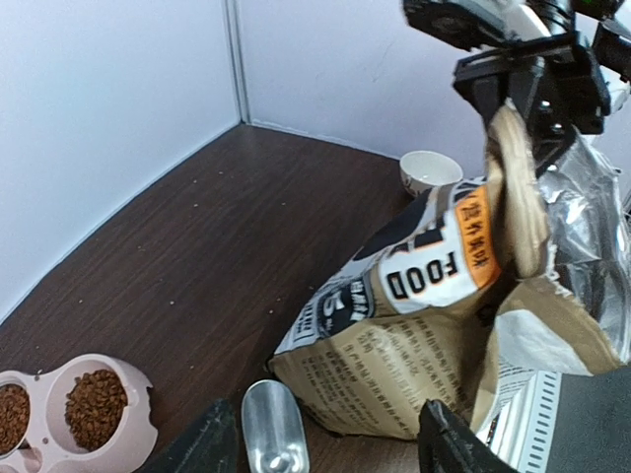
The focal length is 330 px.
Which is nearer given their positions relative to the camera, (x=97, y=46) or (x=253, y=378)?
(x=253, y=378)

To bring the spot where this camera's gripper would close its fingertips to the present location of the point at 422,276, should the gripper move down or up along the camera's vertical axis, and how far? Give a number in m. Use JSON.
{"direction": "up", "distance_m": 0.036}

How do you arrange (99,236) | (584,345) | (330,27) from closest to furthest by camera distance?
1. (584,345)
2. (99,236)
3. (330,27)

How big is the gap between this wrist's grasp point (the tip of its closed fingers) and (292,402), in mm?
234

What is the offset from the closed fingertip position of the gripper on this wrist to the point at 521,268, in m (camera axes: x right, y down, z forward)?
(0.100, -0.042, 0.057)

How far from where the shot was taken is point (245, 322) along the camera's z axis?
427 millimetres

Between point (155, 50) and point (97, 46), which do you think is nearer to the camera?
point (97, 46)

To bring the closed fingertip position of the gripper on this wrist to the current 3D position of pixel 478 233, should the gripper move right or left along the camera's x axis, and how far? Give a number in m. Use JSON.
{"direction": "right", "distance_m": 0.082}

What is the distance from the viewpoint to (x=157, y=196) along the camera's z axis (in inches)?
24.90

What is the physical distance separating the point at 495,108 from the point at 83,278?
626 mm

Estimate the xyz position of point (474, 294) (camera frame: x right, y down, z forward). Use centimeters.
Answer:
(8.5, 2.7, 17.4)

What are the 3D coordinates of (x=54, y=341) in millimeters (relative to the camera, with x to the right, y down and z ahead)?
(-424, 149, 389)

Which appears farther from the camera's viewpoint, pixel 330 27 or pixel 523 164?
pixel 330 27

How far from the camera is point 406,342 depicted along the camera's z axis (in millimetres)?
209

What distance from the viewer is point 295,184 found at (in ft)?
2.10

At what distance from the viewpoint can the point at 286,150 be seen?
73.7 centimetres

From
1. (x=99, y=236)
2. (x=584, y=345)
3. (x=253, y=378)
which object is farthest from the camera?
(x=99, y=236)

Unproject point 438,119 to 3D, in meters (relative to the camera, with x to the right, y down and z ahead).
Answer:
(0.247, -0.276, 0.656)

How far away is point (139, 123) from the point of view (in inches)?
23.89

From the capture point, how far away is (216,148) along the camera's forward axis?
76.0 cm

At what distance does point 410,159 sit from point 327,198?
0.583 feet

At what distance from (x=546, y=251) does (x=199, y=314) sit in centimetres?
42.0

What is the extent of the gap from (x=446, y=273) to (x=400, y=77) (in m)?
0.60

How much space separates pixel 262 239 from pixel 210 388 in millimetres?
255

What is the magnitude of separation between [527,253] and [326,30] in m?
0.70

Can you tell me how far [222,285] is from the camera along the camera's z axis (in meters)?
0.47

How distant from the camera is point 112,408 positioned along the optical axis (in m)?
0.30
